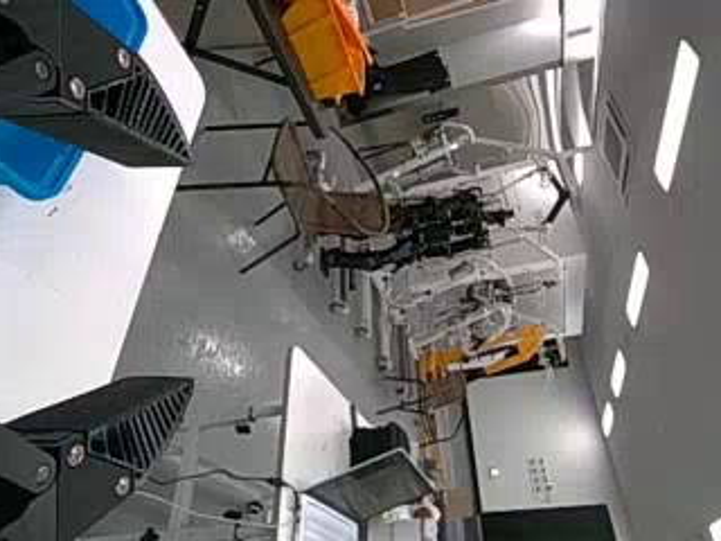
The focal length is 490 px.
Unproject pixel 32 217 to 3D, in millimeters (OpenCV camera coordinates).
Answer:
(-321, -52, 473)

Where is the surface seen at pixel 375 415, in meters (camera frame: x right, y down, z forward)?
(0.120, 1.216, 4.096)

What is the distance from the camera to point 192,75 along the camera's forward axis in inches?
32.11

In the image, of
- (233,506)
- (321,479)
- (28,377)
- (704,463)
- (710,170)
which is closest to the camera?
(28,377)

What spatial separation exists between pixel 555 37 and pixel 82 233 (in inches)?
214.86

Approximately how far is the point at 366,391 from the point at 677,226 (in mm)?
2948

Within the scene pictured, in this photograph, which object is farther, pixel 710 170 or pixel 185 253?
pixel 710 170

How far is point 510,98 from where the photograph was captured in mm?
5141

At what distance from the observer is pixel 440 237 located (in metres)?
3.328

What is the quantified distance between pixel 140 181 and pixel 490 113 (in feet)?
16.822

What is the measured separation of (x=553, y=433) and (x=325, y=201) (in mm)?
6608

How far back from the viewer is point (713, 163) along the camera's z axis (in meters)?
3.402

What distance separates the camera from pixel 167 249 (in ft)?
6.353

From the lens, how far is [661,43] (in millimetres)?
3758

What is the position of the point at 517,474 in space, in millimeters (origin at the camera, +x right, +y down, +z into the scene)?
(2325, 3036, 7262)

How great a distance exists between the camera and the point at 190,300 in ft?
6.589

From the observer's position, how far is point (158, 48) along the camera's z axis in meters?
0.729

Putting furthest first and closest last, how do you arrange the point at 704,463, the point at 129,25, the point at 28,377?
the point at 704,463, the point at 129,25, the point at 28,377

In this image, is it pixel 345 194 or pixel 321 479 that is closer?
pixel 321 479

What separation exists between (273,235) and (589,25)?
3.596 metres

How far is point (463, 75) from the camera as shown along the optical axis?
5.135 metres

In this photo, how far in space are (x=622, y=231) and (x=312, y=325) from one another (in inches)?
153.40

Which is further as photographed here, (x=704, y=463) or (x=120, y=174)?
(x=704, y=463)
